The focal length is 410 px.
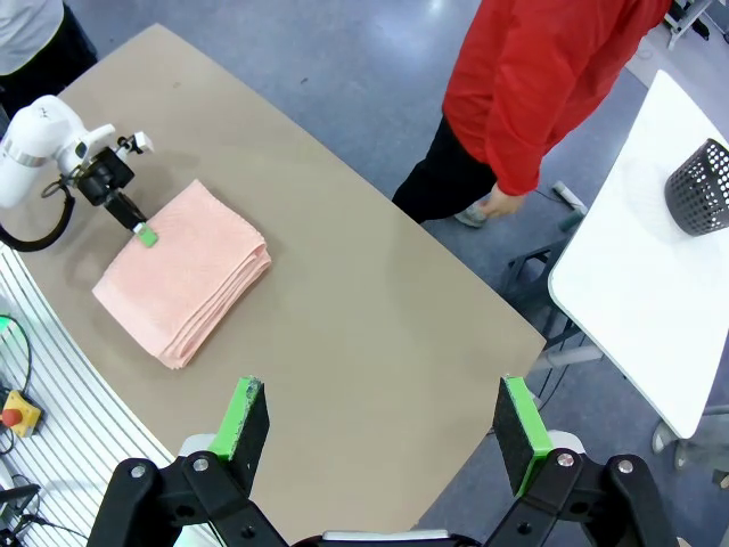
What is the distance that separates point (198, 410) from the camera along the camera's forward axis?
618 mm

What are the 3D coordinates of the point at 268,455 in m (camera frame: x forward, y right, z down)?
(0.618, -0.158, 0.283)

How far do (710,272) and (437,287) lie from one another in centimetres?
89.0

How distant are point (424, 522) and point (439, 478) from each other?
1.081 metres

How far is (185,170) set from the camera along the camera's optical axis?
727 mm

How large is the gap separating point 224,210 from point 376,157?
128.3 centimetres

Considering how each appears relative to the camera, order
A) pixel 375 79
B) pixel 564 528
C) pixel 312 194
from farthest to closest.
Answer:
pixel 375 79
pixel 564 528
pixel 312 194

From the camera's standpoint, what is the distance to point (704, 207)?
787 millimetres

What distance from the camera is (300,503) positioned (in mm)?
603

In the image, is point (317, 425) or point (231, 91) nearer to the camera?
point (317, 425)

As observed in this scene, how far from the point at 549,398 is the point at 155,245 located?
170.0cm

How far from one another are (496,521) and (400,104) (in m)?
2.021

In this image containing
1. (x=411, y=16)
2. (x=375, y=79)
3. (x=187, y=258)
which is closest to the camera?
(x=187, y=258)

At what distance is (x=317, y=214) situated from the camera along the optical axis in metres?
0.743

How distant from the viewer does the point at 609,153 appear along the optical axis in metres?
2.155

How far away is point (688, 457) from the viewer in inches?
62.78

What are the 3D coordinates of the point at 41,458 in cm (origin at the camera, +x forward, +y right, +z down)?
(64.7, -71.9, 39.4)

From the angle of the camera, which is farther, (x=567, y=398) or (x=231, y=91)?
(x=567, y=398)

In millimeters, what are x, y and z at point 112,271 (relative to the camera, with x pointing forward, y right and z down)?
(596, -421, -16)

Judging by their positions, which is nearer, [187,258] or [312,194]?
[187,258]

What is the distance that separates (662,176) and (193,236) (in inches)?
47.91

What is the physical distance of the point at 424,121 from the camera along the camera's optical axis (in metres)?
1.929

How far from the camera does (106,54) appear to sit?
1.807m
